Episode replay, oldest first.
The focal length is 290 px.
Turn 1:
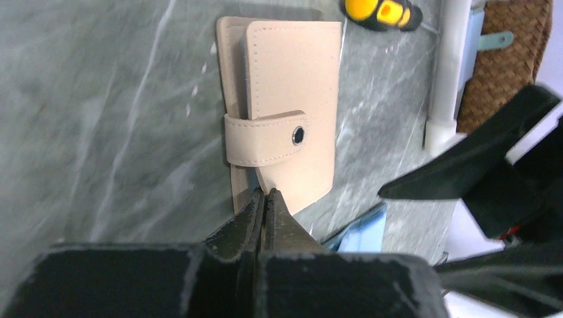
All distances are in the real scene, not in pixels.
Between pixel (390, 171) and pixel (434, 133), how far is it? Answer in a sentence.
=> Measured in 3D, the distance from pixel (434, 133) to pixel (390, 171) is 0.10 meters.
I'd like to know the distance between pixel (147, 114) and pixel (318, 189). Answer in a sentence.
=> From pixel (147, 114) to pixel (318, 189) it is 0.11 meters.
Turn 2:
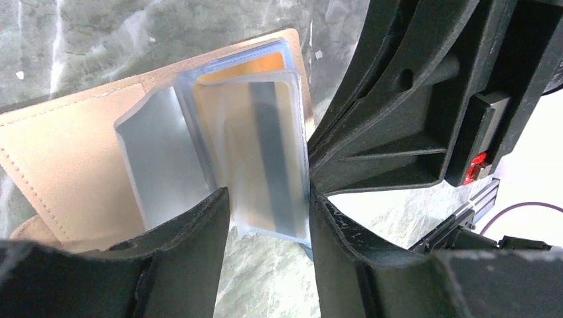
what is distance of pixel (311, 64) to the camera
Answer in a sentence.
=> The scene depth at pixel (311, 64) is 0.20 meters.
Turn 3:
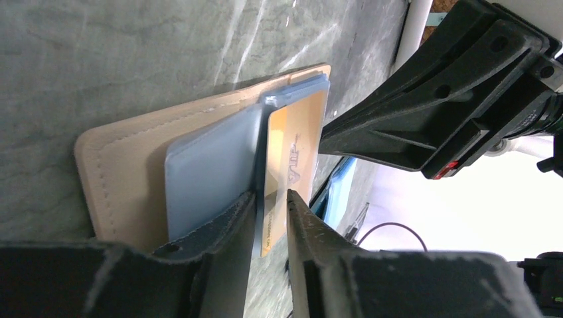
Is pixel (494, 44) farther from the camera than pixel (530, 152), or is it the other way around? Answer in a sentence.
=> Of the two, pixel (494, 44) and pixel (530, 152), the farther is pixel (530, 152).
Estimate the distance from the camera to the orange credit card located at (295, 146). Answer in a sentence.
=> The photo places the orange credit card located at (295, 146) at a depth of 0.16 meters.
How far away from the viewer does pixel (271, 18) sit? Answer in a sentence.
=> Relative to the camera, pixel (271, 18) sits at a depth of 0.12 meters.
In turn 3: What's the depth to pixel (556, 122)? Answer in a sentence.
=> The estimated depth of pixel (556, 122) from the camera is 0.20 meters.
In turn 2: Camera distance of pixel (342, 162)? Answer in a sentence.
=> The range from the camera to pixel (342, 162) is 0.14 meters.
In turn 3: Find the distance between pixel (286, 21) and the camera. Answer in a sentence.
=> The photo places pixel (286, 21) at a depth of 0.13 meters.
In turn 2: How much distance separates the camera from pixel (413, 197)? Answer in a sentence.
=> Pixel (413, 197) lies at roughly 0.37 meters from the camera.
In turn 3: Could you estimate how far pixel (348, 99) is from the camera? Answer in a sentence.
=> Looking through the camera, pixel (348, 99) is about 0.27 meters away.
